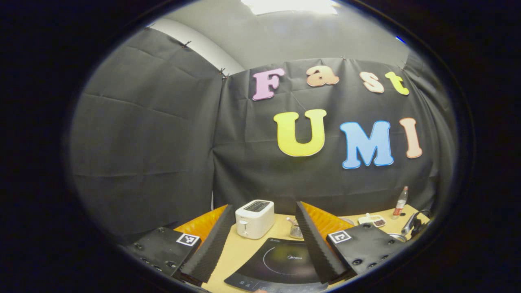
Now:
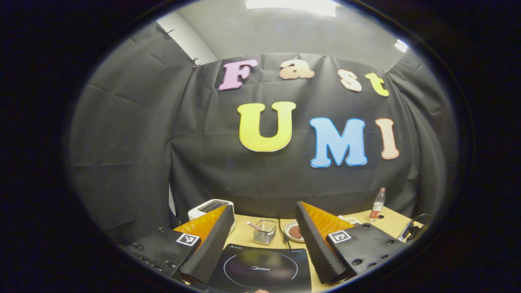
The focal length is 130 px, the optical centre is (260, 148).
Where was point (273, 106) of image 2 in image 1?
[306, 113]
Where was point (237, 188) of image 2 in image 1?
[277, 190]
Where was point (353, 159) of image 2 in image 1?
[380, 160]
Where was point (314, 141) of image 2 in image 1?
[344, 144]
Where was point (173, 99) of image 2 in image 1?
[210, 110]
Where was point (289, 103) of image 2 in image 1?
[320, 110]
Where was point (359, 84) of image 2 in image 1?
[380, 85]
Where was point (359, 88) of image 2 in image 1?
[381, 89]
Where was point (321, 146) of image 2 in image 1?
[351, 149]
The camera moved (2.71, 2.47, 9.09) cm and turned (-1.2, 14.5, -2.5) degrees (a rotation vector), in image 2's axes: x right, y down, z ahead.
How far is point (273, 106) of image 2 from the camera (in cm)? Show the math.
Match in image 1: (306, 113)
Lens distortion: too large to triangulate
Estimated depth: about 75.3 cm
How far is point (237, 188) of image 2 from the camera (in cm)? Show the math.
Match in image 1: (277, 190)
Lens distortion: too large to triangulate
Estimated depth: about 71.1 cm
